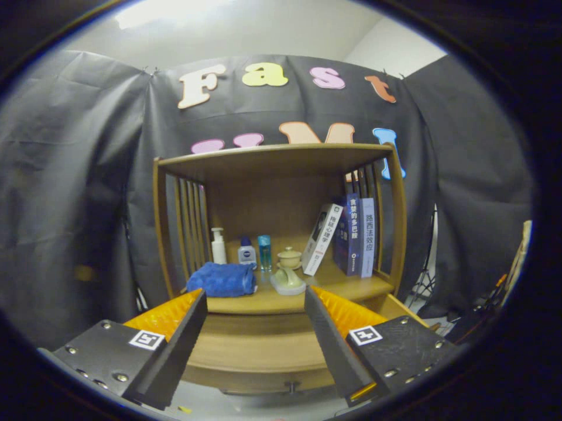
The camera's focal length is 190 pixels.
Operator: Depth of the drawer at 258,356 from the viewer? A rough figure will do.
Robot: 12in
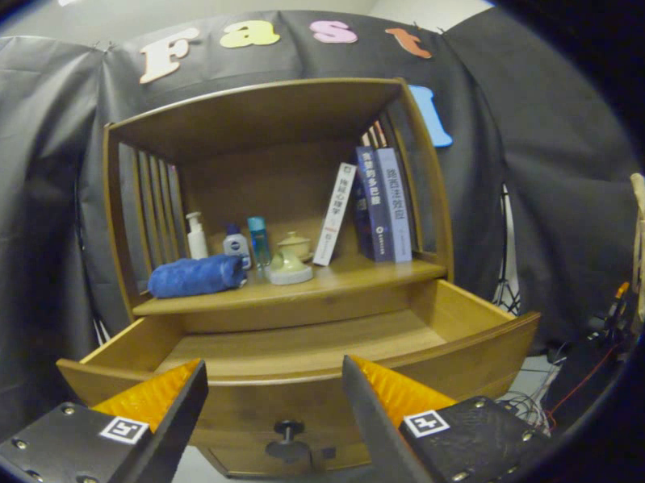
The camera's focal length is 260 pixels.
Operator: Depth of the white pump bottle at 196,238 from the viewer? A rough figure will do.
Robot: 24in
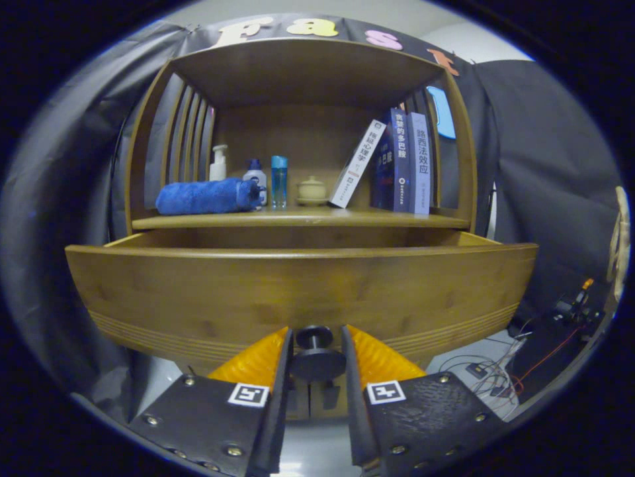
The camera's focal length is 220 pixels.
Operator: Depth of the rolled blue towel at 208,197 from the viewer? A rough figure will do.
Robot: 12in
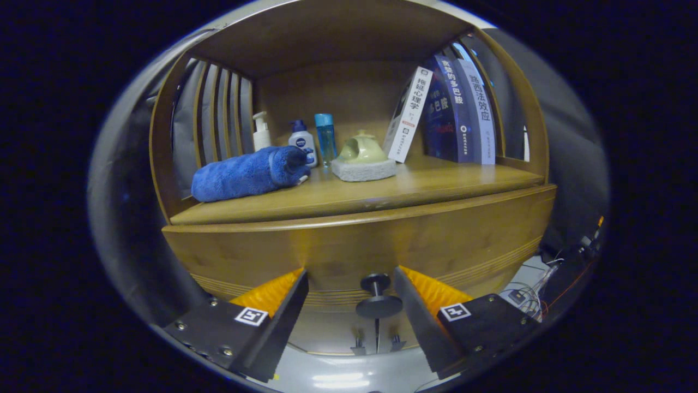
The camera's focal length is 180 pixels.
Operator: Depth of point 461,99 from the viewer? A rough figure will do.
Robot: 9in
